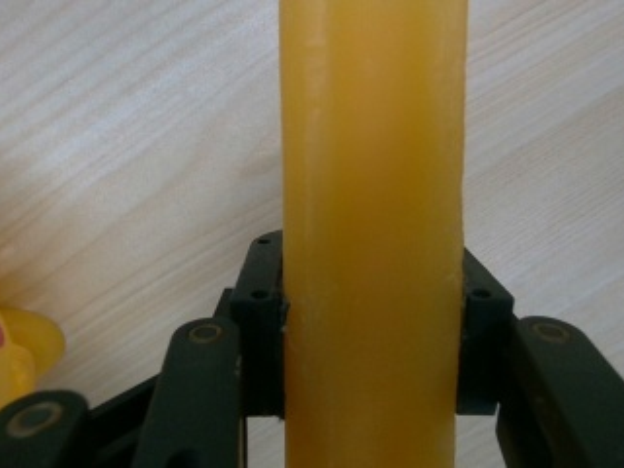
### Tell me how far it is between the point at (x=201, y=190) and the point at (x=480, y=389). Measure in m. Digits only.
0.130

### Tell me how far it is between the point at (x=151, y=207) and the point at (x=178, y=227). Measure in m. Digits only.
0.013

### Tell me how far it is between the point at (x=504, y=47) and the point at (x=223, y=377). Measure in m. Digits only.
0.175

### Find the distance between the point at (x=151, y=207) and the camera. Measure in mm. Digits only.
172

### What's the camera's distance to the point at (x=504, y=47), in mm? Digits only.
174

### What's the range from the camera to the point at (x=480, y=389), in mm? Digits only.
79

